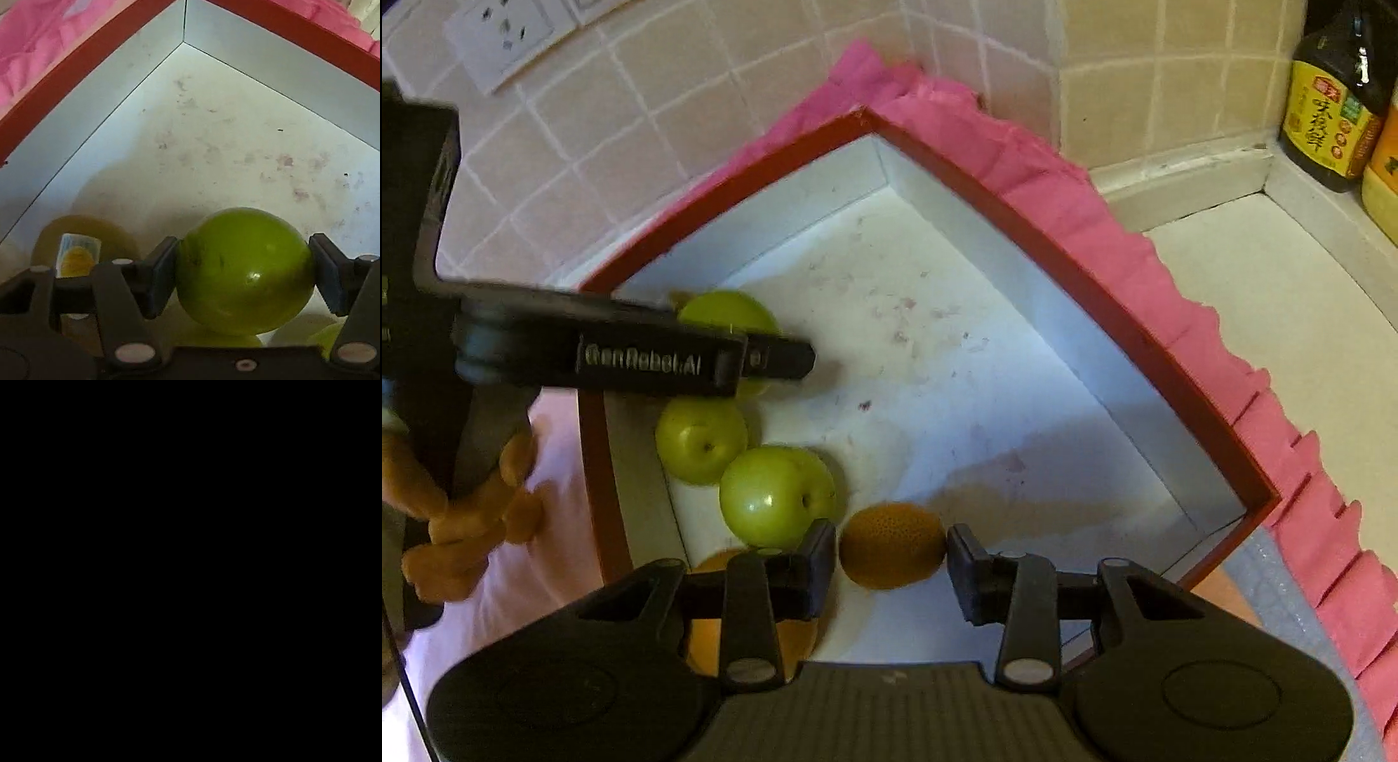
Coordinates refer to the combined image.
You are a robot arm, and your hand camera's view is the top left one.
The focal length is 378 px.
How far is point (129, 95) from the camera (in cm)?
23.3
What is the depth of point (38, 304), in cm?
7.6
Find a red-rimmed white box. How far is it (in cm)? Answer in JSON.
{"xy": [346, 53], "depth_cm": 20.4}
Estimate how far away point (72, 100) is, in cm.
18.1
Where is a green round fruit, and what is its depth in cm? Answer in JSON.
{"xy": [244, 267], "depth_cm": 11.5}
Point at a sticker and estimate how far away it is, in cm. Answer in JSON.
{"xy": [81, 247], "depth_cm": 13.6}
